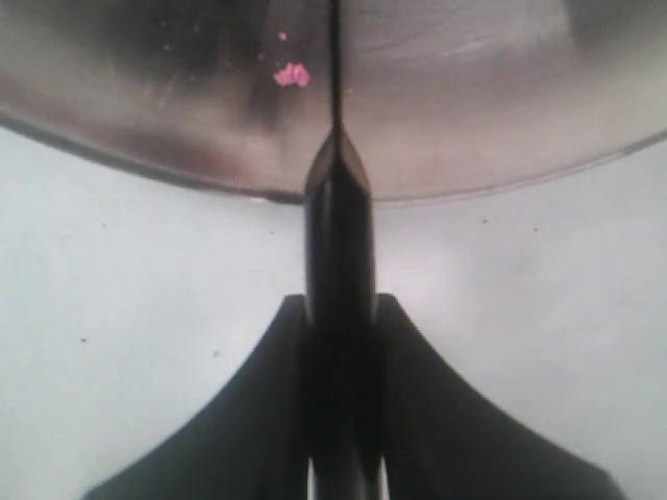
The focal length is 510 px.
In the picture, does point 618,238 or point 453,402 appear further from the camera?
point 618,238

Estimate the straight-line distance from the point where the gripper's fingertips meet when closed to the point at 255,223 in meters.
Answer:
0.046

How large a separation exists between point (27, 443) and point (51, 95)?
0.135m

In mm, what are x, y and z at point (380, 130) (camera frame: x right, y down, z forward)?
(11, -22, 114)

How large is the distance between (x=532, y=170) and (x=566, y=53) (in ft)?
0.085

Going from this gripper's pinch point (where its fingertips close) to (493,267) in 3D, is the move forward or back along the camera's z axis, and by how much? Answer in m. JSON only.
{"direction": "forward", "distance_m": 0.044}

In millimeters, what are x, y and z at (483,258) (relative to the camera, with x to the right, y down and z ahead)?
(47, 10, 161)

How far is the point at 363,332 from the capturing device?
4.15 inches

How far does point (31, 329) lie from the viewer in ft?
0.470

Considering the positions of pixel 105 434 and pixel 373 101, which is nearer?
pixel 373 101

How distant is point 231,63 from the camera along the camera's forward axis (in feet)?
0.340

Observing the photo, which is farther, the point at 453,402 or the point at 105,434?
the point at 105,434

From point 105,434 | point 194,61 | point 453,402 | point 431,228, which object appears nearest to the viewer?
point 453,402

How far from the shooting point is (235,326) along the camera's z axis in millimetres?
158

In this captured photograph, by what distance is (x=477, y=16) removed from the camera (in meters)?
0.105

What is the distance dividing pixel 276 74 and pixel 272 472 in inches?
2.99

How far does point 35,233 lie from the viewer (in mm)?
125

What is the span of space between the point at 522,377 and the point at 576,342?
25 mm

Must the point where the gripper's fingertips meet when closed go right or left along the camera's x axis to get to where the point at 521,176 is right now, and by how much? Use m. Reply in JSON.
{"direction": "right", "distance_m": 0.042}

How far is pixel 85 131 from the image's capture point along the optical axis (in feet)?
0.321

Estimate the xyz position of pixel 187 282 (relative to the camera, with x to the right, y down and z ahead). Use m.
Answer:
(-0.041, 0.015, 0.146)

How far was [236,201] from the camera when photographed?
135 millimetres

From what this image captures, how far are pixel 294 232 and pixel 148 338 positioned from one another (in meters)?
0.055

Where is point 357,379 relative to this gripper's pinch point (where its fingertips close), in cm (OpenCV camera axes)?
(0.3, -0.7, -3.0)

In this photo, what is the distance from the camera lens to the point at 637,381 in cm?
21.9

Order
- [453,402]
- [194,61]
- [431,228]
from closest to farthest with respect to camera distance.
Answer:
[453,402] → [194,61] → [431,228]
